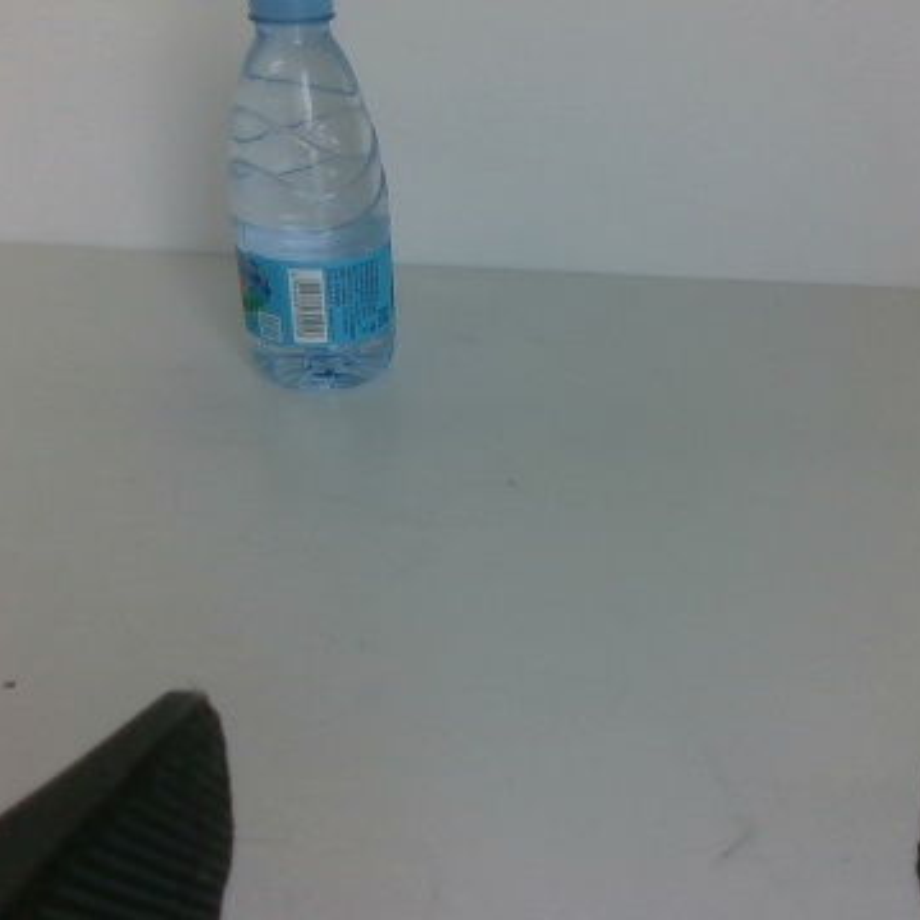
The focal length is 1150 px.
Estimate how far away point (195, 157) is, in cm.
61.7
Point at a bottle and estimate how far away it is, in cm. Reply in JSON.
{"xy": [305, 157], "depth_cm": 47.1}
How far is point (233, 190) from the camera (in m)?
0.486
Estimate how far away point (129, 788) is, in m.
0.093
